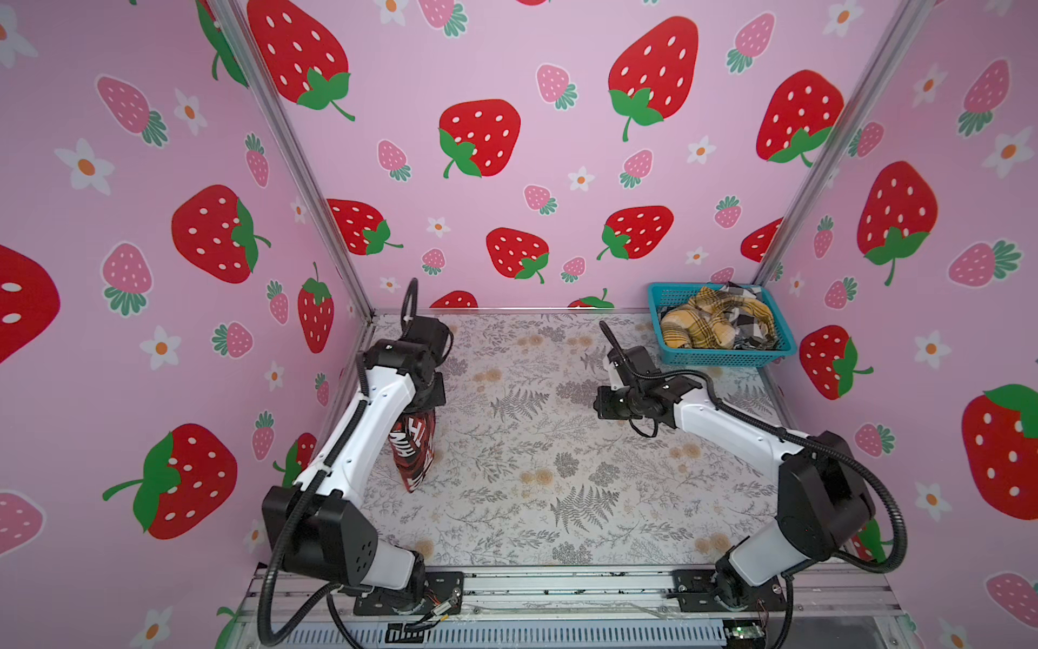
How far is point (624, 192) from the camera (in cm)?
97.5
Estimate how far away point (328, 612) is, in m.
0.696
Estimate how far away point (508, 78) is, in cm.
79.6
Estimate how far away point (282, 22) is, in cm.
71.7
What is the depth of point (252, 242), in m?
0.776
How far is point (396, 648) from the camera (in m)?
0.703
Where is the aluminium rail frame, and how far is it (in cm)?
(626, 607), 74.2 cm
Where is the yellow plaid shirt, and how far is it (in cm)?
(710, 320), 107.6 cm
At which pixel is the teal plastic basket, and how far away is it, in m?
(695, 321), 1.061 m
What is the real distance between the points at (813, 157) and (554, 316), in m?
0.743
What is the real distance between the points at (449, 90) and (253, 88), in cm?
37.2
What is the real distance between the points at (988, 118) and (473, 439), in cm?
107.1
